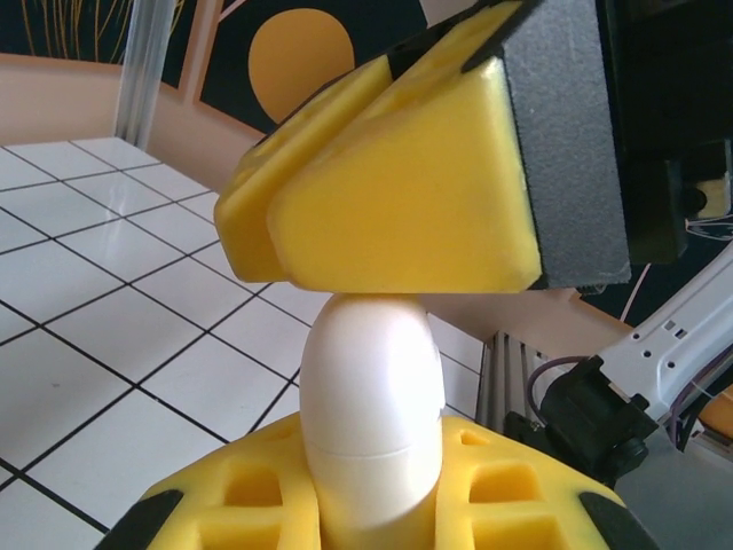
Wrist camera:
Pixel <577, 246> is how far from the camera?
Answer: Roughly 7.2 cm.
What's the depth to pixel <211, 260>?
Answer: Roughly 57.2 cm.
Estimate depth: pixel <307, 149>.
Answer: Roughly 9.1 cm.
How far from the camera would you say pixel <435, 148> is?
Answer: Roughly 6.2 cm.
